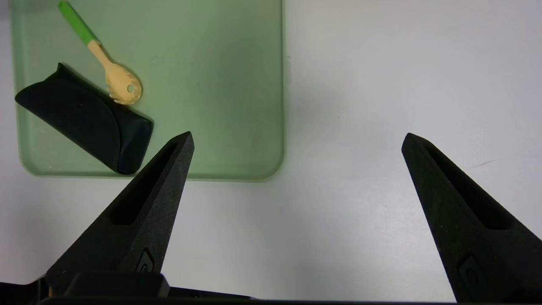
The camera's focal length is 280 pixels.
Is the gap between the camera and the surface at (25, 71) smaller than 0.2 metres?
no

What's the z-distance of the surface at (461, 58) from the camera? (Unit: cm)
27.2 centimetres

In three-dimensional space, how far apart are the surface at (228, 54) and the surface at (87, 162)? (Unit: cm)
24.2 centimetres

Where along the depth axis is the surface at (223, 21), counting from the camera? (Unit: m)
0.318 metres

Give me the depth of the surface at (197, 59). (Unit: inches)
12.9 inches

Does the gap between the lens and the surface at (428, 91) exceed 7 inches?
yes

